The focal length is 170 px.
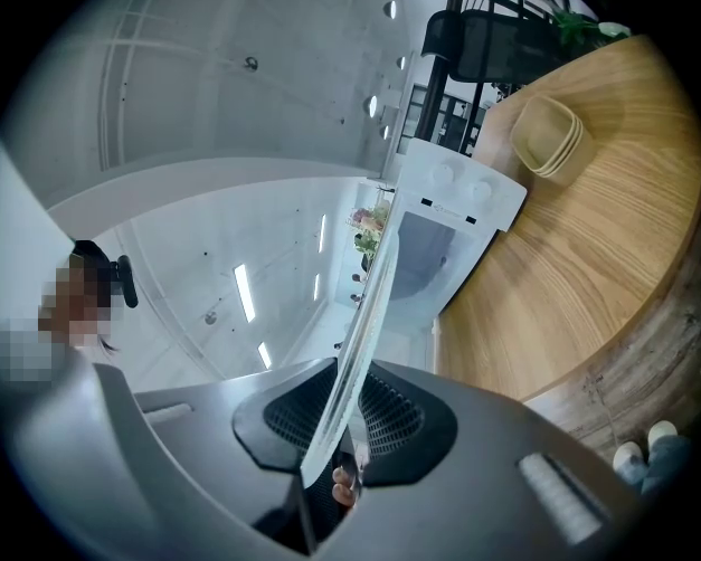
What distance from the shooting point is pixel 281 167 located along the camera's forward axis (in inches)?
54.81

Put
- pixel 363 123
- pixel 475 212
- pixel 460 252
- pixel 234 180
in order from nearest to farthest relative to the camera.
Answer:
pixel 475 212, pixel 460 252, pixel 234 180, pixel 363 123

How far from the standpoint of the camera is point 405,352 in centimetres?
41.6

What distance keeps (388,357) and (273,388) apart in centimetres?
39.1

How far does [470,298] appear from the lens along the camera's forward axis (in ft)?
1.175

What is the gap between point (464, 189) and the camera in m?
0.246

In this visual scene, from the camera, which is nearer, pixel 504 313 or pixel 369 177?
pixel 504 313

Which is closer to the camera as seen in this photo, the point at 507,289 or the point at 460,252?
the point at 507,289

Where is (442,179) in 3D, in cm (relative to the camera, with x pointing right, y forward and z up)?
(16.2, 24.9, 17.9)

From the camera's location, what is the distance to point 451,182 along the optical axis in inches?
9.73

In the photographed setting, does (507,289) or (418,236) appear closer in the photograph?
(507,289)

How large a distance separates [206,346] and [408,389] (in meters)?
4.000

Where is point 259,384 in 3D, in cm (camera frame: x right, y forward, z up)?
(-4.2, 6.6, -4.9)

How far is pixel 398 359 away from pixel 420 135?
0.913 meters

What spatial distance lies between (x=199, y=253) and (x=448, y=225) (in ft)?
10.268

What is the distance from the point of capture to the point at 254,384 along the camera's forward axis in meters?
0.066

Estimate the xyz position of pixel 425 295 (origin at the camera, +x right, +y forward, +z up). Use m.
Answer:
(0.263, 0.563, -0.054)

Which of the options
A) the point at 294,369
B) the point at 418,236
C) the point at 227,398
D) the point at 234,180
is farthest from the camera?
the point at 234,180

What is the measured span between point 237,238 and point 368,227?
3073 millimetres

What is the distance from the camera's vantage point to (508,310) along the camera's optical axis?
0.740 feet

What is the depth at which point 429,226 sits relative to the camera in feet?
1.864

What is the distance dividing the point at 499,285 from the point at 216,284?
11.546 feet

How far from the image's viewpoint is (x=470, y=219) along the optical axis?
299mm
